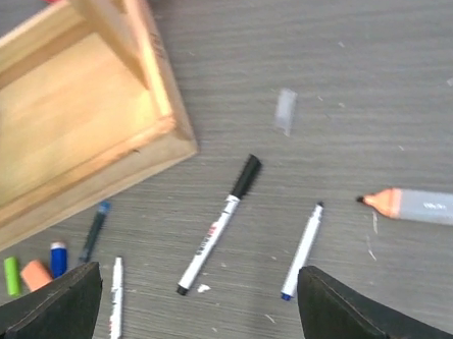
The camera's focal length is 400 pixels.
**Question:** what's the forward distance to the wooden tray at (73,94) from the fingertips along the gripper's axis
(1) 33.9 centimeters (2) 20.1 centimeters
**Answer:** 1

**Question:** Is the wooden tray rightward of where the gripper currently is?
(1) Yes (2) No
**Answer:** 2

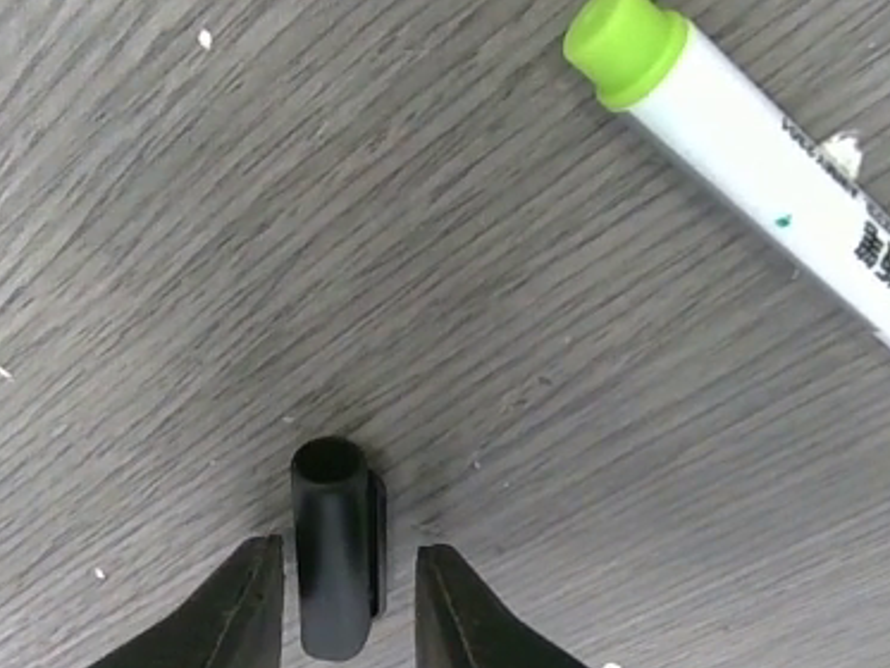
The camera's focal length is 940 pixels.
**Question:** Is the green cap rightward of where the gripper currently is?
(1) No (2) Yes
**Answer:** 2

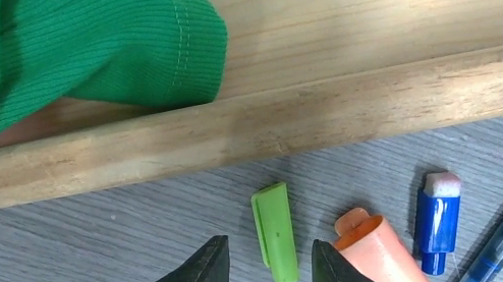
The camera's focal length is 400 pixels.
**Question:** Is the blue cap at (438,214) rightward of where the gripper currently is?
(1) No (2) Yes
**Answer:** 2

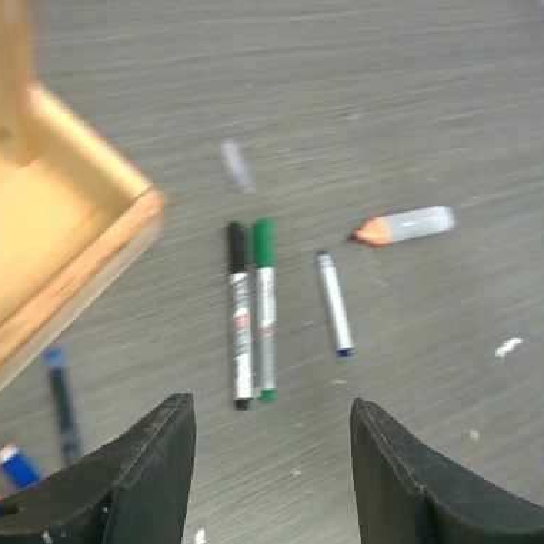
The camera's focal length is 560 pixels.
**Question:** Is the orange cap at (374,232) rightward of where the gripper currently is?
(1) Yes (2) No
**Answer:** 1

